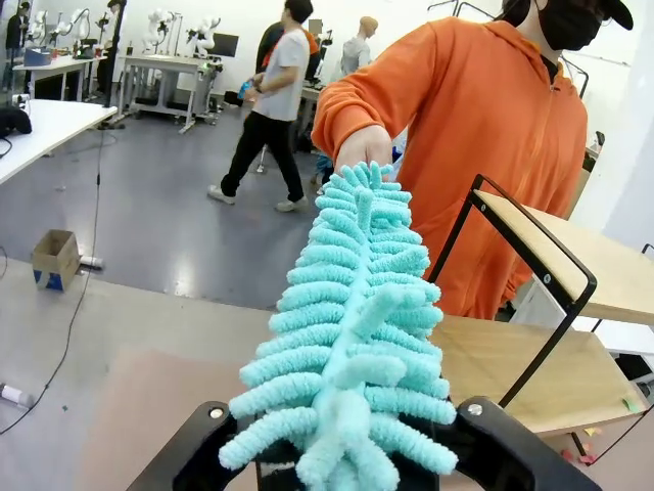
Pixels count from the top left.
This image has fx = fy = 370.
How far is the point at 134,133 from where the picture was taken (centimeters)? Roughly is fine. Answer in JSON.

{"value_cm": 354}

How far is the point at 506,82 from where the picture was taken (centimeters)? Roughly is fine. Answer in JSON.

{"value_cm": 56}

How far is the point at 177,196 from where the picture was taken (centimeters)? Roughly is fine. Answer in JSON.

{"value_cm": 264}

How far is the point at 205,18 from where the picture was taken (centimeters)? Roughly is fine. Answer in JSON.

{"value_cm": 359}

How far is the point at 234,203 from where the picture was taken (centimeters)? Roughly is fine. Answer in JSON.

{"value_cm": 279}

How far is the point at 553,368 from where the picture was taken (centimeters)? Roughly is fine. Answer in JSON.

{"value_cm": 44}

